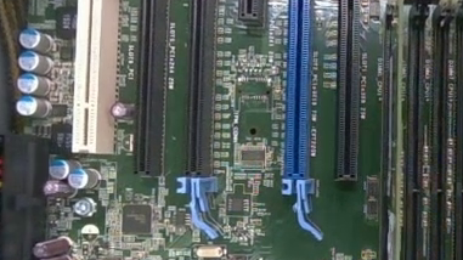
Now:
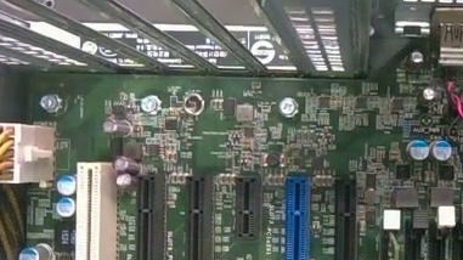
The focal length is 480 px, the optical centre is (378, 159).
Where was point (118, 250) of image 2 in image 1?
[120, 41]
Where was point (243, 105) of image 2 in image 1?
out of view
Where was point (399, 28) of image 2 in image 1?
out of view
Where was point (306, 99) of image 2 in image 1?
out of view
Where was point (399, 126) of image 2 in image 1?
out of view
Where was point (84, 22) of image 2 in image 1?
out of view
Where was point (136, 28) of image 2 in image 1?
out of view
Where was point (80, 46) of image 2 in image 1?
out of view
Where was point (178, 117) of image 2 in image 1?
out of view
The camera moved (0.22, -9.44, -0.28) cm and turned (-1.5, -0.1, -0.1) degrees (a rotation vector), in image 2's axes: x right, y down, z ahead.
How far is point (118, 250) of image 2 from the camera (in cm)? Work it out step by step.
Same point in image 1: (120, 41)
Lens distortion: small
With the camera's turn undone = (120, 41) rotated by (1.5, 0.1, 0.1) degrees = (120, 27)
Shift in y = 27 - 250 = -223 px
Pixels from centre = 27 - 159 = -132 px
Depth = (focal length * move down - pixels from centre * move ahead) / shift = (480 * (-9.44) - (-132) * (-0.28)) / (-223) = (-4531.2 - 36.96) / (-223) = -4568.16 / (-223) = 20.5 cm
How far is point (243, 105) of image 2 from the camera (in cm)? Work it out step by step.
Same point in image 1: out of view, so can't triangulate
Estimated depth: about 20.4 cm
